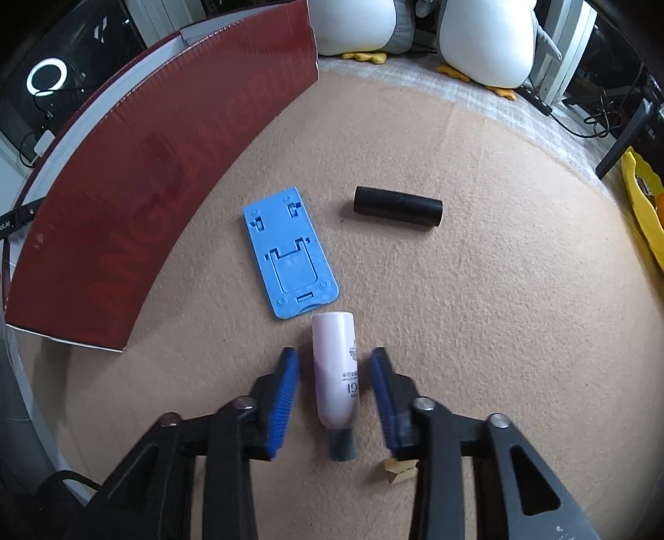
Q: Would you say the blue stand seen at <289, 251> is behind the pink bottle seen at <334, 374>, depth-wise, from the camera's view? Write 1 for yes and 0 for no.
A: 1
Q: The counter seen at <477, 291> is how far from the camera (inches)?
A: 5.2 in
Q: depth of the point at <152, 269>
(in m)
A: 0.143 m
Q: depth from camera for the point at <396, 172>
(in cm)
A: 16.0 cm
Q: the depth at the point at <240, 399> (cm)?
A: 7.7 cm
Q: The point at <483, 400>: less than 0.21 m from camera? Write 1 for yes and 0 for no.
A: 1
